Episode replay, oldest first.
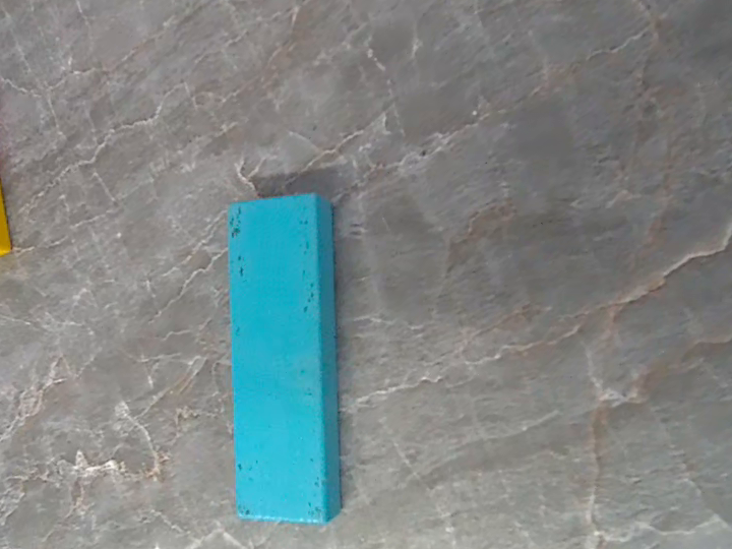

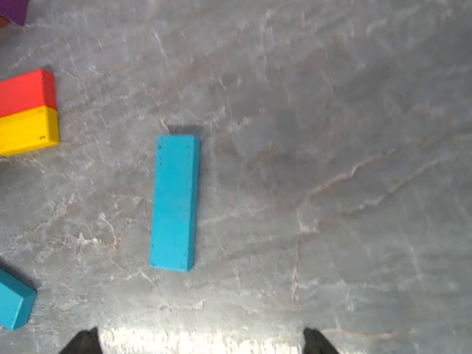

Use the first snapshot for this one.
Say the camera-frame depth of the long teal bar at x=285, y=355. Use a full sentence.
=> The depth of the long teal bar at x=285, y=355 is 20.3 centimeters.
